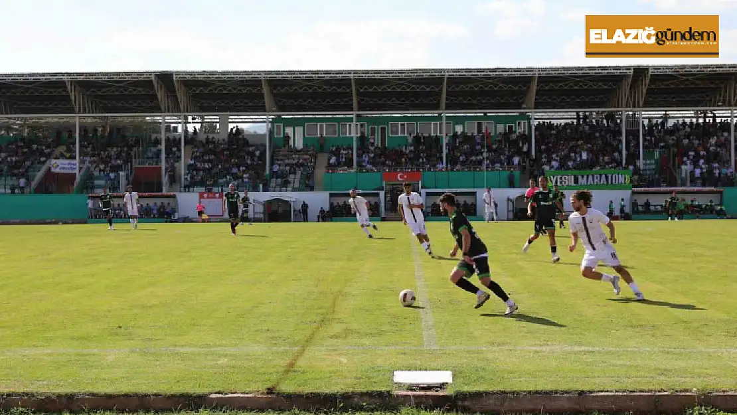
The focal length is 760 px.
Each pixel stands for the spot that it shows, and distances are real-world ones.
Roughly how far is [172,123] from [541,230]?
174ft

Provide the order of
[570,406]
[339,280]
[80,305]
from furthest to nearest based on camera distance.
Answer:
[339,280] → [80,305] → [570,406]

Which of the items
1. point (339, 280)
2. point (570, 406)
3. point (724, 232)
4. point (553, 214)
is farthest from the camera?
point (724, 232)

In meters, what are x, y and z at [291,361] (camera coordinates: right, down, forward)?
(-0.79, 1.57, 7.76)

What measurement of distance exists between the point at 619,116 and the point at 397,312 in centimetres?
6114

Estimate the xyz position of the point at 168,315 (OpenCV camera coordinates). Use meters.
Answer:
(-2.87, 1.54, 10.91)

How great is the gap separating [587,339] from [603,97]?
6205 centimetres

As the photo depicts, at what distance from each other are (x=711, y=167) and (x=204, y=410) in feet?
201

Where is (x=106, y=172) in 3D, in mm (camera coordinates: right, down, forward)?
(-21973, -2896, 63844)

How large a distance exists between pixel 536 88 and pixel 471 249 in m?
55.7

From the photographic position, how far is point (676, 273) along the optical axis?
15859 millimetres

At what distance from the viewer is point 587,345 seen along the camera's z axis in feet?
28.1

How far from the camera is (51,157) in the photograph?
66312 mm

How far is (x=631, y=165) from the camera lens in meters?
62.2

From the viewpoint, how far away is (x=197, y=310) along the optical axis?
37.2 feet

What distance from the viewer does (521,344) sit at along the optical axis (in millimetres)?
8664

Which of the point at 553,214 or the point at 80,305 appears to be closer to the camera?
the point at 80,305

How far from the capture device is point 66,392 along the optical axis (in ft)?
21.5

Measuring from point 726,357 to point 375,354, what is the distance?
3.63 meters

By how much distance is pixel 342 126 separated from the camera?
7000cm

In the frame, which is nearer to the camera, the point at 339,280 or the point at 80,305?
the point at 80,305

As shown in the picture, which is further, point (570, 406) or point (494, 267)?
point (494, 267)

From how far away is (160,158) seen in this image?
66812 mm
